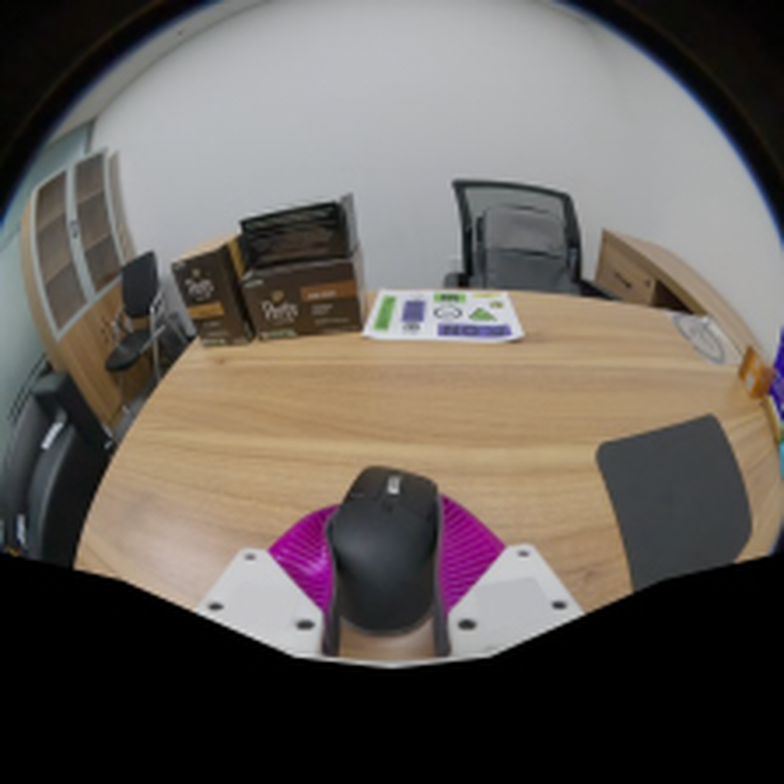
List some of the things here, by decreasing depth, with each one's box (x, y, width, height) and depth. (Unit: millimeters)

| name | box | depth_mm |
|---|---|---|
| black chair | [444, 178, 172, 120] | 717 |
| white sticker sheet | [364, 290, 161, 53] | 399 |
| brown cardboard coffee box | [242, 245, 122, 95] | 353 |
| brown cardboard coffee box | [172, 234, 84, 112] | 321 |

